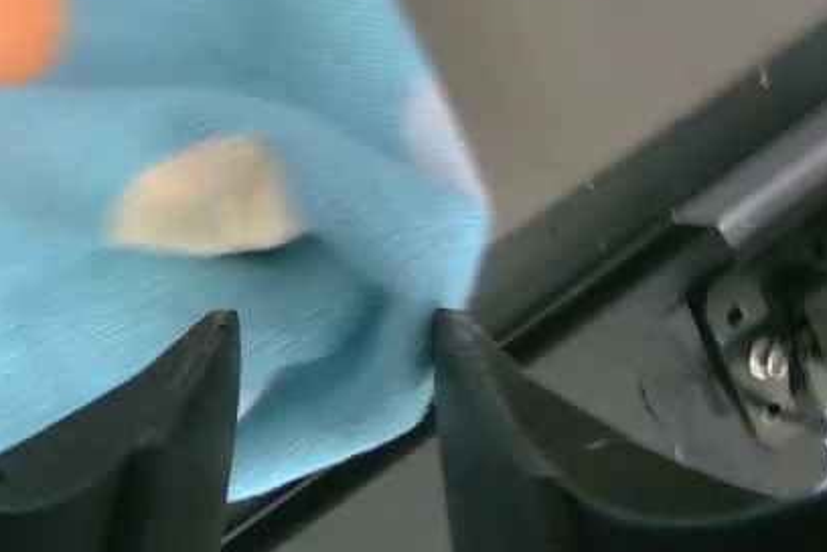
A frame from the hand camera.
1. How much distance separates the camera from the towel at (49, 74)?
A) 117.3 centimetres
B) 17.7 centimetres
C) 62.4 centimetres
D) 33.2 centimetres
B
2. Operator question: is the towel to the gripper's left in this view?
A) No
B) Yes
B
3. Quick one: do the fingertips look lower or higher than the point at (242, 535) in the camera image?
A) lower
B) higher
B
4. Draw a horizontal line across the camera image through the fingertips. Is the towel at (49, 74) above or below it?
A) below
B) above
B
